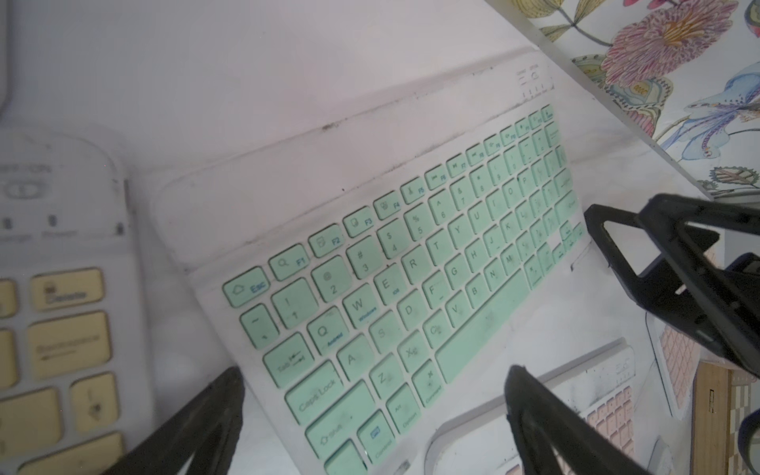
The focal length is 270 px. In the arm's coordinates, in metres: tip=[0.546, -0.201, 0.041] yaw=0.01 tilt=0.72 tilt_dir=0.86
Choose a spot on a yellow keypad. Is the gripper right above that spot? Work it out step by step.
Yellow keypad: at (64, 289)
Going straight down, the gripper lands at: (351, 359)
Error right in the picture ≈ -0.088 m
Error up in the picture ≈ 0.035 m
Picture right, in the arm's axes = (cos(yaw), sin(yaw)) = (cos(0.01), sin(0.01)) = (1.000, 0.010)
Picture up, in the arm's axes = (-sin(yaw), cos(yaw)) = (-0.010, 1.000)
Move = error right × picture right + error up × picture up = -0.088 × (1.000, 0.010) + 0.035 × (-0.010, 1.000) = (-0.088, 0.034) m
Goal = tip + move = (0.546, -0.201) + (-0.088, 0.034) = (0.458, -0.167) m
Length of the move = √((-0.088)² + 0.034²) = 0.094 m
Lined up (within 0.02 m)? 0.094 ≥ 0.02, so no
